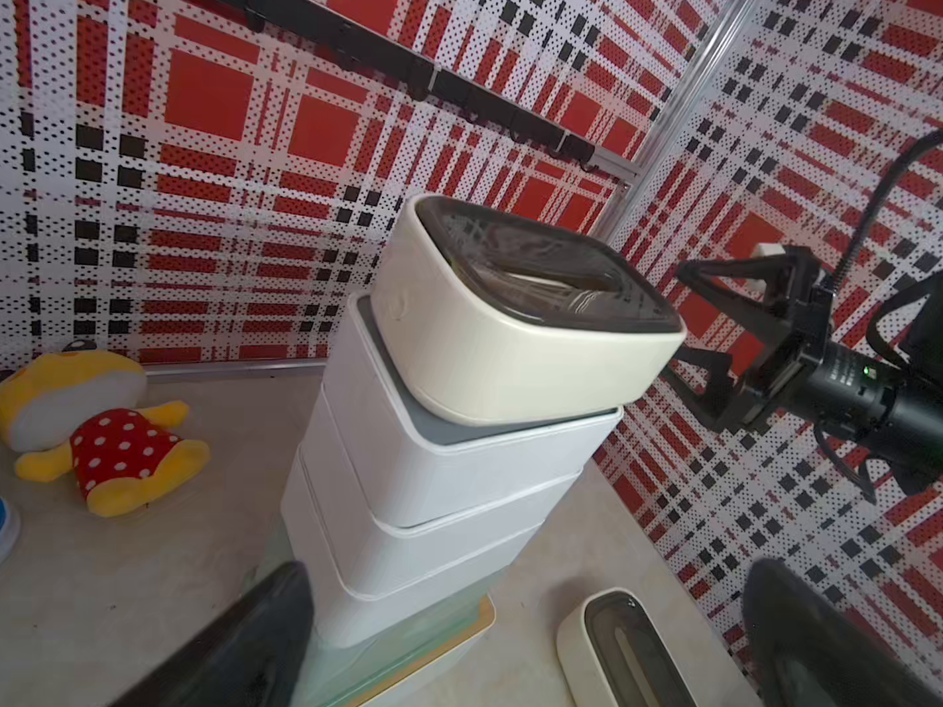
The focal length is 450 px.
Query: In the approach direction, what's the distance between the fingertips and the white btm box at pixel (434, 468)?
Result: About 0.105 meters.
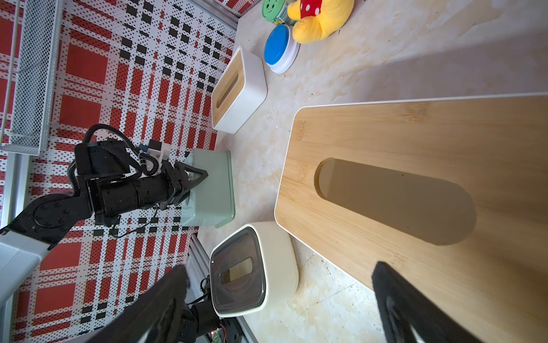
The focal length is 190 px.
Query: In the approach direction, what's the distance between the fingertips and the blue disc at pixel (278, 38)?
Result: About 0.386 meters.
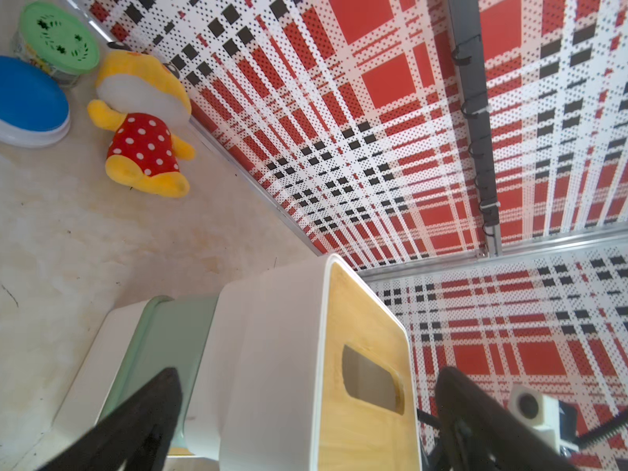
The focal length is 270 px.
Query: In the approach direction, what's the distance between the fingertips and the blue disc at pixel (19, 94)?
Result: About 0.248 meters.
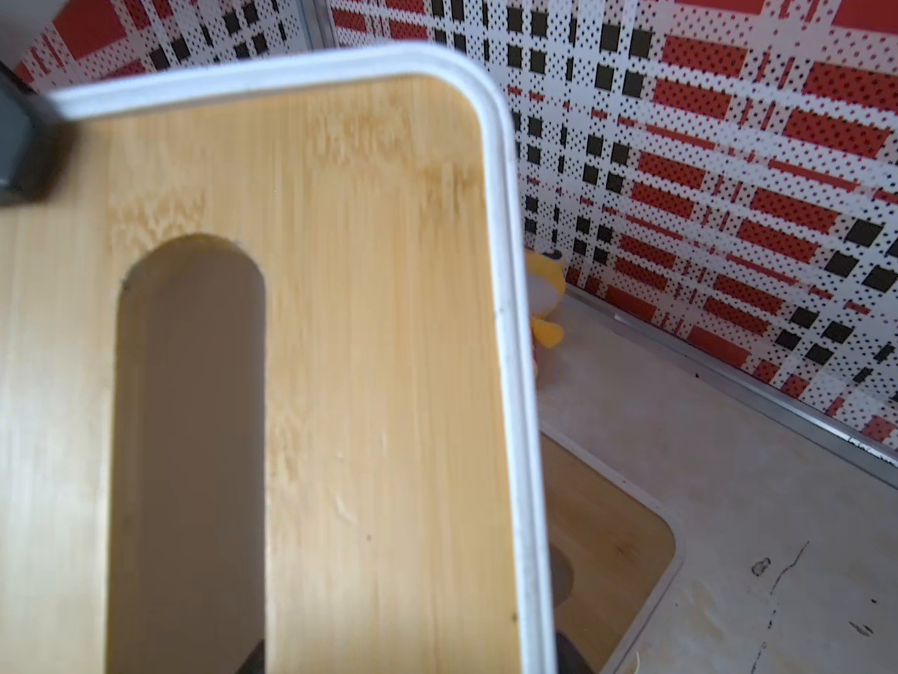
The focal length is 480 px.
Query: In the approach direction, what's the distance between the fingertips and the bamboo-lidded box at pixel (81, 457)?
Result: About 0.012 meters.
